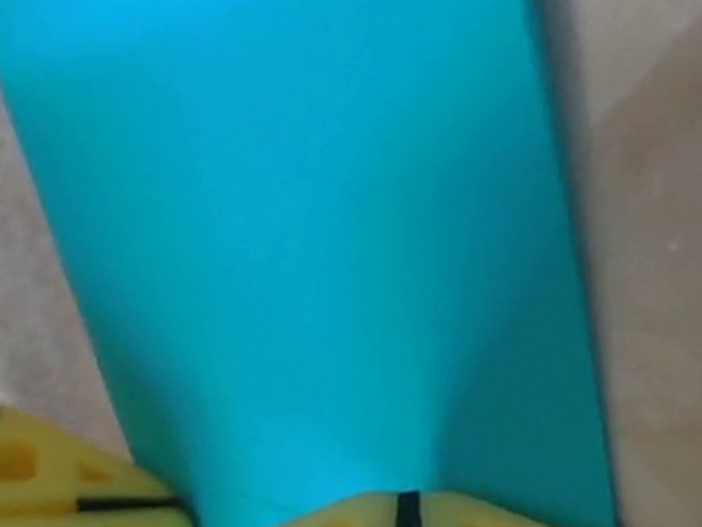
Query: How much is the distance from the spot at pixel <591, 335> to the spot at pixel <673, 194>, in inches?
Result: 0.6 inches
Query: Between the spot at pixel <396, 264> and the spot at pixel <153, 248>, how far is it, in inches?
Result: 1.9 inches
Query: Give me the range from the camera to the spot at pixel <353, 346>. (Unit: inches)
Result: 4.0 inches
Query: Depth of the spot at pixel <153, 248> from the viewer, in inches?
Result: 5.0 inches
